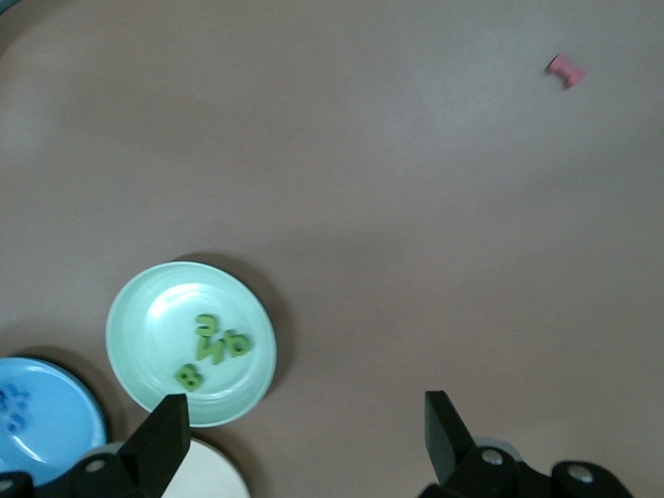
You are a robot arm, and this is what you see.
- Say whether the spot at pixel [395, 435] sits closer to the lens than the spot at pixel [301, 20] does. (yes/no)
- No.
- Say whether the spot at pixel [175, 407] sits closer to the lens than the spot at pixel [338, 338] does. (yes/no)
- Yes.
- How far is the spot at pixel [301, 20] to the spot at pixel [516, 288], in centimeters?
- 36.7 centimetres.
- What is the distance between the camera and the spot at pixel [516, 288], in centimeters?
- 44.4 centimetres.
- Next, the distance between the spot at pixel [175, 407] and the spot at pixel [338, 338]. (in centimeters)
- 33.2 centimetres.
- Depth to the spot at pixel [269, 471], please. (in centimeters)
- 49.0 centimetres.
